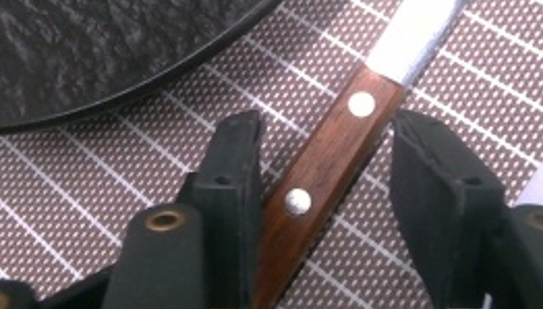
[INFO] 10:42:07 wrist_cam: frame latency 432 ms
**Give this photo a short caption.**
Gripper poised around a wooden-handled knife

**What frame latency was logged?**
The logged frame latency was 432 ms.

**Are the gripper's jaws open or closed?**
Open

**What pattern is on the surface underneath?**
Small pale dashes with white lines

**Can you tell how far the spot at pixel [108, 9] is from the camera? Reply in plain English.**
About 113 mm.

